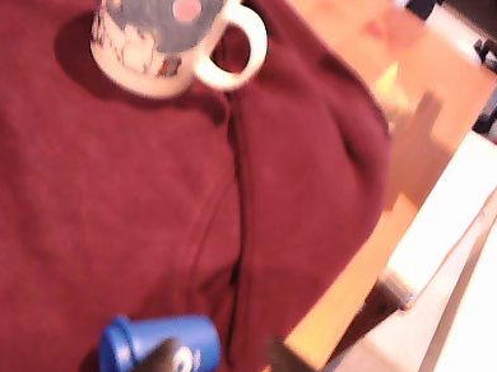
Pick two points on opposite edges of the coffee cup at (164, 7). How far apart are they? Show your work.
Actual span ≈ 8.3 cm
Edges: (97, 7), (242, 7)
Span in pixels = 242 - 97 = 145 px
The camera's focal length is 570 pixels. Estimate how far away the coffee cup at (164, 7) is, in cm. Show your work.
Depth = focal length * actual span / span in pixels = 570 * 8.3 / 145 = 32.6 cm
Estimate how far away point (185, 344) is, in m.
0.223
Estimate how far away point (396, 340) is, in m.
1.385
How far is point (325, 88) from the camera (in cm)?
42.2
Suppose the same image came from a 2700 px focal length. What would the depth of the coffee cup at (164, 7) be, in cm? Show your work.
Depth = focal length * actual span / span in pixels = 2700 * 8.3 / 145 = 154.6 cm
